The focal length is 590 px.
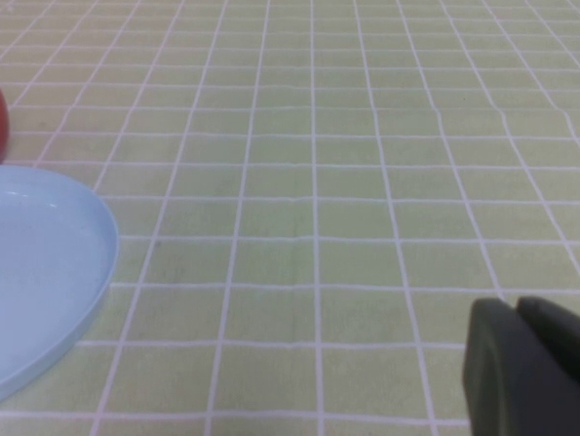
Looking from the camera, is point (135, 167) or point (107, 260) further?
point (135, 167)

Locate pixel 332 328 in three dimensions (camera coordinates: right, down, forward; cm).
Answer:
(2.2, 5.6, 29.7)

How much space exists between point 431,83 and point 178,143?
0.712ft

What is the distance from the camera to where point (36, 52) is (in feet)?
1.778

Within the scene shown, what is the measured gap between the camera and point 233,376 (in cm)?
27.4

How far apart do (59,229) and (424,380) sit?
0.219 meters

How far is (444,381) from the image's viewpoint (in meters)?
0.272

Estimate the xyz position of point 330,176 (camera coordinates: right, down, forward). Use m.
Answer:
(0.027, -0.028, 0.396)

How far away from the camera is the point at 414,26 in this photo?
584mm

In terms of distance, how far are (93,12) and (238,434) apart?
1.651 feet

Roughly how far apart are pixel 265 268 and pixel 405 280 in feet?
0.253

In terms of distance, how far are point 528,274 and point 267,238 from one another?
0.147 metres

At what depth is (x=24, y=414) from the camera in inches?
10.26

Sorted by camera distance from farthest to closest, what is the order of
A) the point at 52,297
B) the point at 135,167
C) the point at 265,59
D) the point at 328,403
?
the point at 265,59 → the point at 135,167 → the point at 52,297 → the point at 328,403

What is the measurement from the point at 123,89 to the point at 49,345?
26.5 cm

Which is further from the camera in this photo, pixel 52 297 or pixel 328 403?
pixel 52 297

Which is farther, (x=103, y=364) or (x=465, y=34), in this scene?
(x=465, y=34)

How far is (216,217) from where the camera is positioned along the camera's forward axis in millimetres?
363

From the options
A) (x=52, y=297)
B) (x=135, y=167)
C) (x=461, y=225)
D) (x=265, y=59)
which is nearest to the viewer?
(x=52, y=297)

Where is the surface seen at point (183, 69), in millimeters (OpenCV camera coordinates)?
(-91, -127, 515)

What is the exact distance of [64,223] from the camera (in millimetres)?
348

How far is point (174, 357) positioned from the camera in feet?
0.929

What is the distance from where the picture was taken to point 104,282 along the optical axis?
0.299 metres
